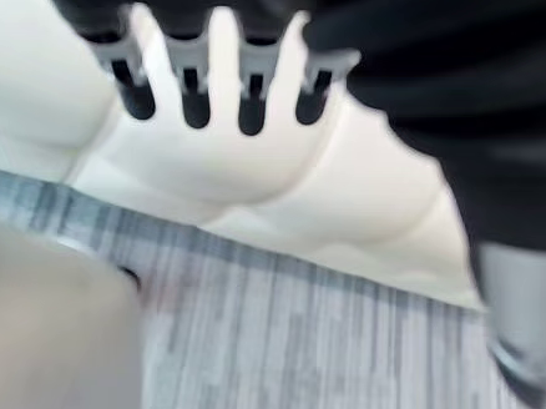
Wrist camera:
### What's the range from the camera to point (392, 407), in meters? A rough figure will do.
0.89

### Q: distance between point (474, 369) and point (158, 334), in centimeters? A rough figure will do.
89

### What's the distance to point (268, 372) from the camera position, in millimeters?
733

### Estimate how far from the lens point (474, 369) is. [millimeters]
1071

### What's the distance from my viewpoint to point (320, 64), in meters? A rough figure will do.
0.12

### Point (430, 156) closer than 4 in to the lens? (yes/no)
yes

